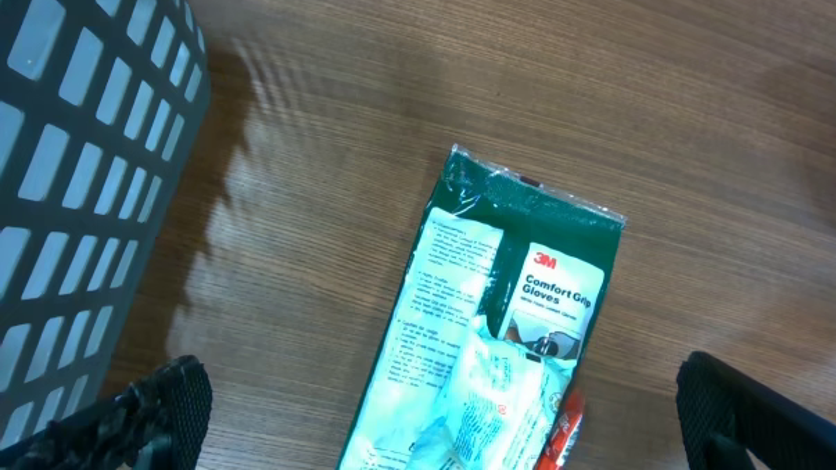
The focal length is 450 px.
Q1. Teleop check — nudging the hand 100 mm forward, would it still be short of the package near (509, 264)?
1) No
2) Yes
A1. 2)

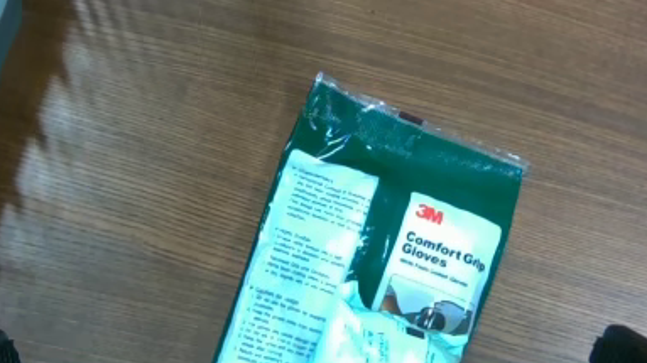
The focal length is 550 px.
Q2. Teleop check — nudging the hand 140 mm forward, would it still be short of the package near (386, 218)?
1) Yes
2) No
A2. 1)

